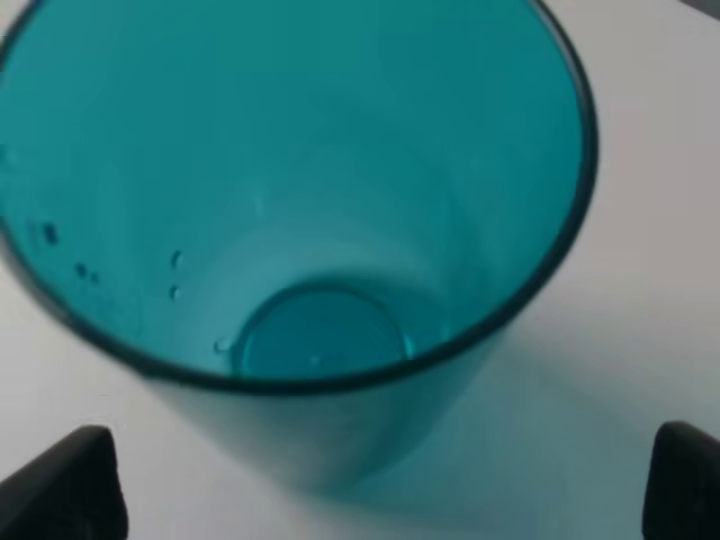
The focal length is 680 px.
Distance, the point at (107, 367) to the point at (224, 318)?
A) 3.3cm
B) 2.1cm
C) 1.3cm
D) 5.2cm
A)
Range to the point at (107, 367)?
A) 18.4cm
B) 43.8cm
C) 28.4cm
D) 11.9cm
A)
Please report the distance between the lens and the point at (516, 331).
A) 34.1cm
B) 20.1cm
B)
